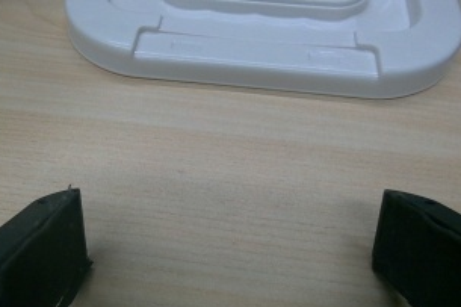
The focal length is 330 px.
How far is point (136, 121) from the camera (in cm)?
12.3
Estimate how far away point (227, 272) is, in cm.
9.6
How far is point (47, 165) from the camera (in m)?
0.114
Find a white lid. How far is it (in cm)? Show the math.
Position in the image: (259, 52)
Opposite edges: (77, 49), (458, 49)
Apparent size = 458 - 77 = 381 px
Real size ≈ 14.8 cm
Depth = focal length × real size / apparent size = 330 × 14.8 / 381 = 12.8 cm
